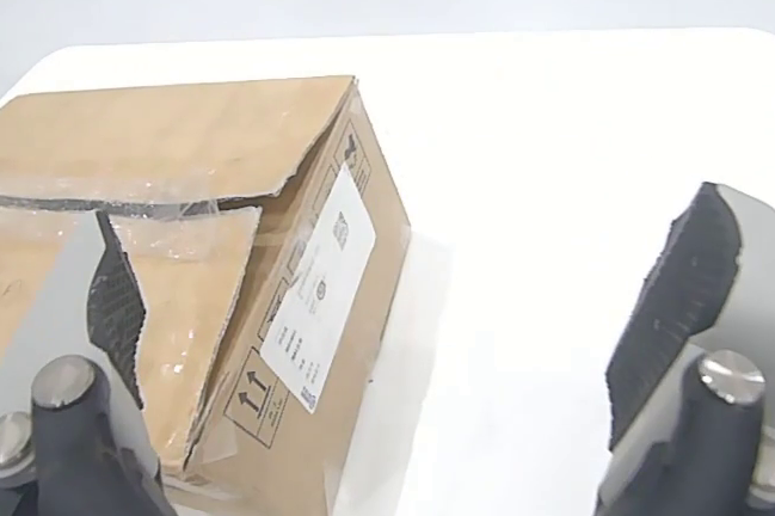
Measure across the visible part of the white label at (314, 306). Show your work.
True span ≈ 12.5 cm
Endpoints: (286, 384), (357, 189)
Apparent span = √((357 - 286)² + (384 - 189)²) = 208 px
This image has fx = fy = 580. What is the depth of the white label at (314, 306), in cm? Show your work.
Depth = focal length × true span / apparent span = 580 × 12.5 / 208 = 34.9 cm
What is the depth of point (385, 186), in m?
0.41
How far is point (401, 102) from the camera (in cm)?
59.3
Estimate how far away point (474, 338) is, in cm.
40.6
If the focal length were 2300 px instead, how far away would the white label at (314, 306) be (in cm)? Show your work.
Depth = focal length × true span / apparent span = 2300 × 12.5 / 208 = 138.2 cm
